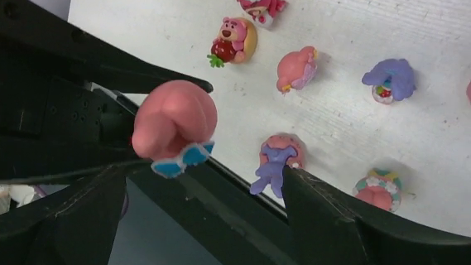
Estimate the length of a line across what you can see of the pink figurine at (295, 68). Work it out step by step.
Physical size: about 4.1 cm
Opposite edges: (277, 68), (315, 70)
Apparent size = sqrt((315 - 277)^2 + (70 - 68)^2) = 38 px
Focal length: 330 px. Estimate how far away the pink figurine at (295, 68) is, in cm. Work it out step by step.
Distance from the camera = focal length * physical size / apparent size = 330 * 4.1 / 38 = 35.6 cm
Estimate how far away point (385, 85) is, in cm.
30.4
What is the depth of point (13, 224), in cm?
6.7
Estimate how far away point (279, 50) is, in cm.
41.7
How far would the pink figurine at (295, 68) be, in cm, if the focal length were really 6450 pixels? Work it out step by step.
Distance from the camera = focal length * physical size / apparent size = 6450 * 4.1 / 38 = 695.9 cm
